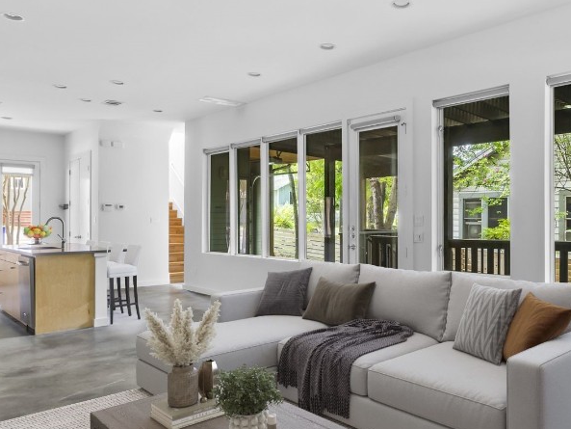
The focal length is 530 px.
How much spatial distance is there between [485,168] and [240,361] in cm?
280

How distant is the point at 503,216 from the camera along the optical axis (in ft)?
14.6

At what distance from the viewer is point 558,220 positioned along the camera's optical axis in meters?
4.03

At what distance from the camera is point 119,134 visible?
31.3 ft

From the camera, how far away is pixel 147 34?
5.09 m

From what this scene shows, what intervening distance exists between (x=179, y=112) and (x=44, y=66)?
8.29 feet

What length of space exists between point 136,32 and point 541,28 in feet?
11.6

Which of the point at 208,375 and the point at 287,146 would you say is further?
the point at 287,146

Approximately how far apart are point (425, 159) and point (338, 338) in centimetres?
242

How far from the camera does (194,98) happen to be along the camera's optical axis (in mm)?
7673

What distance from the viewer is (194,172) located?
885 cm

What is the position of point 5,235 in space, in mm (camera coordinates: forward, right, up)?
(10444, -4868, -386)

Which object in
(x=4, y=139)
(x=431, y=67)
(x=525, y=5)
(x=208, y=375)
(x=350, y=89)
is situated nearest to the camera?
(x=208, y=375)

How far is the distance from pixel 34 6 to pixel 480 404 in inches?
172

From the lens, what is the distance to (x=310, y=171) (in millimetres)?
6682

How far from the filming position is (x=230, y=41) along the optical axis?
519 centimetres

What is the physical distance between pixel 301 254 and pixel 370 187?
1.49 meters

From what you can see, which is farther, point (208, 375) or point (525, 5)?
point (525, 5)

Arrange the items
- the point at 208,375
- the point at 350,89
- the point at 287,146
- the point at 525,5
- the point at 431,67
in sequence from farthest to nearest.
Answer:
1. the point at 287,146
2. the point at 350,89
3. the point at 431,67
4. the point at 525,5
5. the point at 208,375

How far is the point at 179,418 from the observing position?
233 centimetres

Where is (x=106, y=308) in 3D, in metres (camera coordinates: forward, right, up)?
(6.43, -1.97, -1.06)

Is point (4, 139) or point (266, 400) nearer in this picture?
point (266, 400)

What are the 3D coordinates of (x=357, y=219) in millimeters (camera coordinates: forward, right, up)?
(5905, 834, -56)
